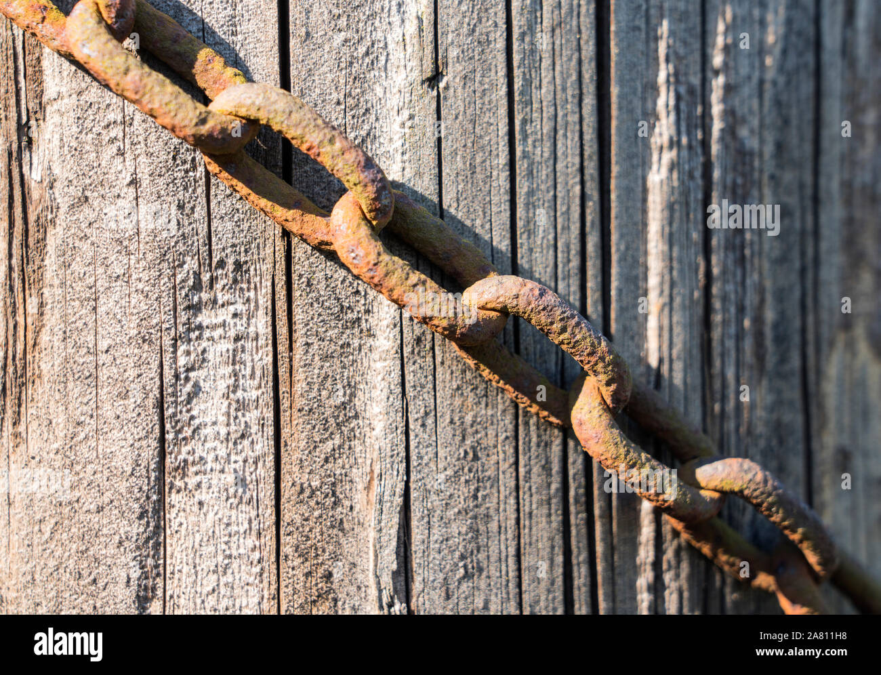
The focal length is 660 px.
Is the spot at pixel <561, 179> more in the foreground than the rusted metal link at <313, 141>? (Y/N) N
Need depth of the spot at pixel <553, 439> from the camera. 16.8 cm
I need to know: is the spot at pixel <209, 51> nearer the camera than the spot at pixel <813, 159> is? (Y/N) Y
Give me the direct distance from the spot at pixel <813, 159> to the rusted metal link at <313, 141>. 16.1 cm
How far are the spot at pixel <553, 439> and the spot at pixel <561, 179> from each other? 6.6 cm
